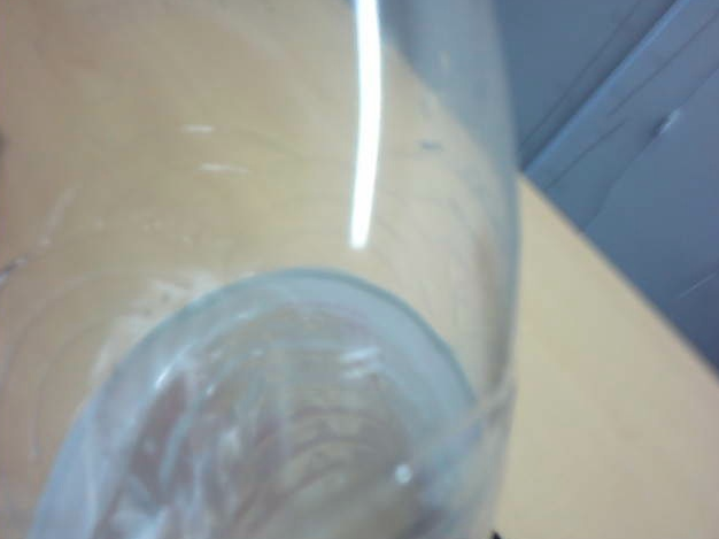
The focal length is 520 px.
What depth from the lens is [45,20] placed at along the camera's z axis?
1.180 feet

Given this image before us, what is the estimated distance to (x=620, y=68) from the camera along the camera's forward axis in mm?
1515

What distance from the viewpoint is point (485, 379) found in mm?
332

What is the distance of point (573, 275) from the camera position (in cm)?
47.3

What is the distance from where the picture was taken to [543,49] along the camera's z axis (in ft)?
5.354

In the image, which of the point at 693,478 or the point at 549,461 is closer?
the point at 549,461

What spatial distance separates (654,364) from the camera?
1.454ft

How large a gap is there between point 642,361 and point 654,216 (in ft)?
4.323

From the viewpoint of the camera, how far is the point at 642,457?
0.361 metres

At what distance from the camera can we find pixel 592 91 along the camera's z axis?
5.186 feet

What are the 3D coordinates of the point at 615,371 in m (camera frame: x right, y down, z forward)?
(0.200, 0.080, 0.409)

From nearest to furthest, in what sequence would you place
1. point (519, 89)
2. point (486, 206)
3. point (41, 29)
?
point (41, 29)
point (486, 206)
point (519, 89)

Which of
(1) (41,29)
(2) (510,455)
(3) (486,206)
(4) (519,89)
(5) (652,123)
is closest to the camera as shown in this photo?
(2) (510,455)

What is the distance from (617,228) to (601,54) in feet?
1.711

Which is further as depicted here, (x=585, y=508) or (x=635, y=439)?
(x=635, y=439)

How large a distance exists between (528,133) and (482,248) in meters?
1.460

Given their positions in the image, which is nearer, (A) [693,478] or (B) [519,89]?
(A) [693,478]

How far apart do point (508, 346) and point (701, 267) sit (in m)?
1.459

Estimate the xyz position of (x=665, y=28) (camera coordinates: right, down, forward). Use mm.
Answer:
(834, -658, 1417)

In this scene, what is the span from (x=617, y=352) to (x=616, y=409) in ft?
0.210

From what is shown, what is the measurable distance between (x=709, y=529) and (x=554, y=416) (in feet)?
0.438

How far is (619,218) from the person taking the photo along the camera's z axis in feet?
5.341

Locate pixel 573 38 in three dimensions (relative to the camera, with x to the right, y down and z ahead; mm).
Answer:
(643, -693, 1569)
